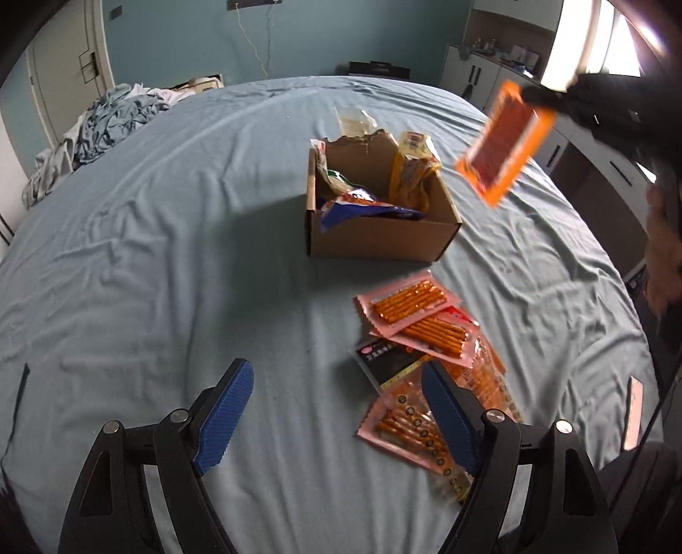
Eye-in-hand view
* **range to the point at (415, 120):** 61.6 centimetres
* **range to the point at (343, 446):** 22.3 centimetres
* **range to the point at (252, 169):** 42.2 centimetres
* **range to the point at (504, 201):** 44.5 centimetres
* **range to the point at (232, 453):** 20.7 centimetres
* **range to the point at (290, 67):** 132.8 centimetres
